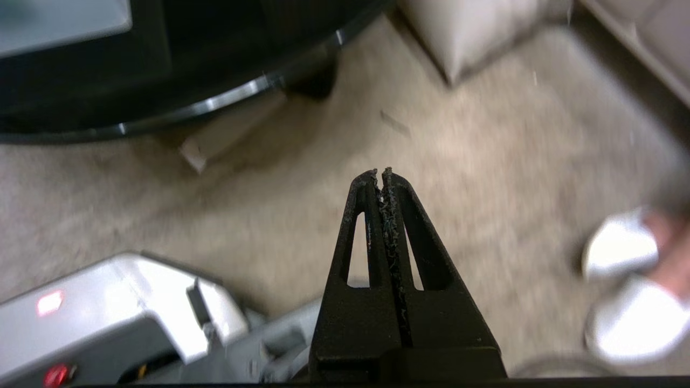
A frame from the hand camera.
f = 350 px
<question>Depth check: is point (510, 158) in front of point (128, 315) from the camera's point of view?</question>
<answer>nope</answer>
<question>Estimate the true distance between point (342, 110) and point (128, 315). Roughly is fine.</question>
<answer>23 inches</answer>
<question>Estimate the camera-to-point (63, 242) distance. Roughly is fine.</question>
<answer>29 inches</answer>
